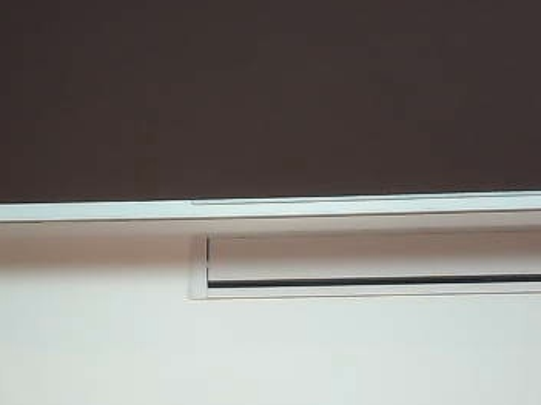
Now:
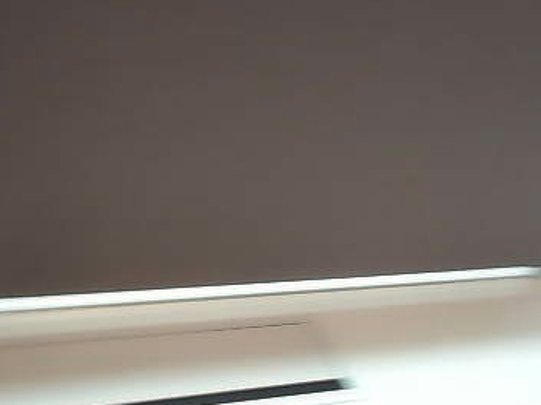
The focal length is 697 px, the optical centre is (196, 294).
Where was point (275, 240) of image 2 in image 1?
out of view
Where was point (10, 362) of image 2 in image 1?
[310, 246]
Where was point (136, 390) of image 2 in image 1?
[441, 268]
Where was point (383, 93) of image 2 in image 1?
out of view
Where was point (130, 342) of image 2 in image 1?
[430, 238]
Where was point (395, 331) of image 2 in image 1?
out of view
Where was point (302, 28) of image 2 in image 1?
out of view
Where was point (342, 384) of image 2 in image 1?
out of view
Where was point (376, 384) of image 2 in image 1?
out of view
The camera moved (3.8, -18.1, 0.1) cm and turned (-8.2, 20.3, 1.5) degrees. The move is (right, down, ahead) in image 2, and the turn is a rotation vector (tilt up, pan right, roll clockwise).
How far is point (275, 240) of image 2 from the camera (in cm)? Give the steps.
Same point in image 1: out of view, so can't triangulate
Estimated depth: about 63.4 cm
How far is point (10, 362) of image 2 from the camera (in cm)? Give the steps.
Same point in image 1: (310, 246)
Lens distortion: small
With the camera's turn undone = (310, 246) rotated by (8.2, -20.3, -1.5) degrees = (57, 143)
Parallax in y = 143 - 362 = -219 px
Pixels from centre = 143 - 294 = -151 px
Depth = (focal length * move down - pixels from centre * move ahead) / parallax = (697 * (-18.1) - (-151) * 0.1) / (-219) = (-12615.7 - (-15.1)) / (-219) = -12600.6 / (-219) = 57.5 cm
